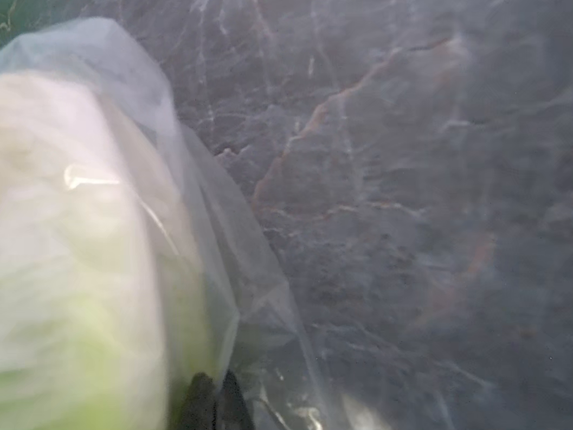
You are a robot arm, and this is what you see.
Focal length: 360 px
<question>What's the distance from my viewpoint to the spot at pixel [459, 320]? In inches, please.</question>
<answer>3.6 inches</answer>
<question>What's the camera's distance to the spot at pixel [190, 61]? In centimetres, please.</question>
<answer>10.9 centimetres</answer>
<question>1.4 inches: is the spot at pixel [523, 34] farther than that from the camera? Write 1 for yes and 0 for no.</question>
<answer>1</answer>
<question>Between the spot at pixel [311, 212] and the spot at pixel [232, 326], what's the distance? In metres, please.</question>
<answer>0.043 metres</answer>
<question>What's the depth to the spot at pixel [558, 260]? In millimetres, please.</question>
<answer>83 millimetres</answer>
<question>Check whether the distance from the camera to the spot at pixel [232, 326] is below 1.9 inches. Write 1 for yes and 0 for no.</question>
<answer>0</answer>
